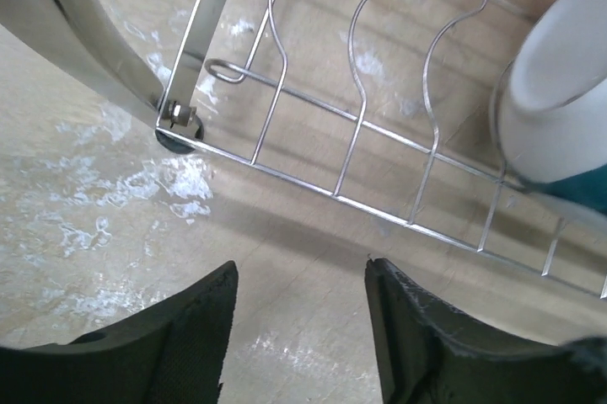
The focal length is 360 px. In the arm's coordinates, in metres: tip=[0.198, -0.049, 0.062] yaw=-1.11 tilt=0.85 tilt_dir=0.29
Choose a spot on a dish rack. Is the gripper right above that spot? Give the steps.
Dish rack: pixel (218, 66)
Where the gripper would land: (294, 250)
Error right in the picture ≈ -0.041 m
Error up in the picture ≈ 0.100 m
Picture right, in the arm's axes = (cos(yaw), sin(yaw)) = (cos(-1.11), sin(-1.11)) = (0.445, -0.896)
Picture up, in the arm's axes = (-sin(yaw), cos(yaw)) = (0.896, 0.445)
Move = error right × picture right + error up × picture up = -0.041 × (0.445, -0.896) + 0.100 × (0.896, 0.445) = (0.071, 0.081) m
New position = tip + move = (0.198, -0.049) + (0.071, 0.081) = (0.269, 0.032) m
Distance to move = √(0.071² + 0.081²) = 0.108 m
Lined up (within 0.02 m)? 0.108 ≥ 0.02, so no
